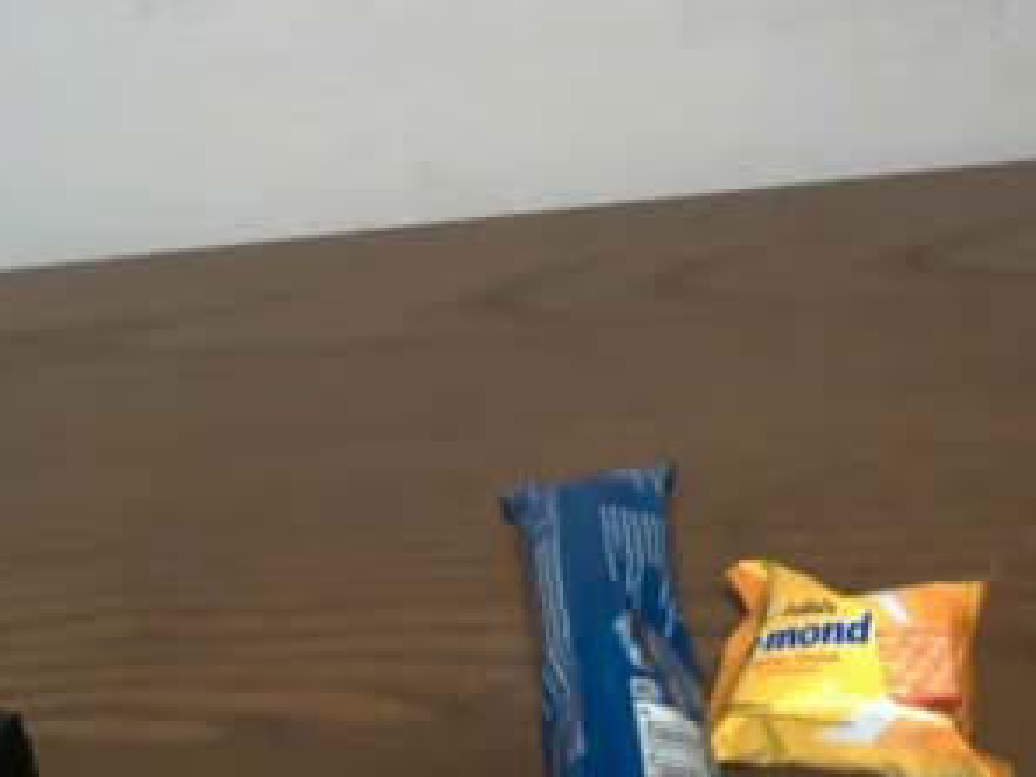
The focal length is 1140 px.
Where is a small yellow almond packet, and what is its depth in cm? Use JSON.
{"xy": [848, 680], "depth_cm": 27.7}
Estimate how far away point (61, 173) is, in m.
0.613
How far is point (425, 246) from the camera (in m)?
0.587
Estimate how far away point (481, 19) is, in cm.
56.8
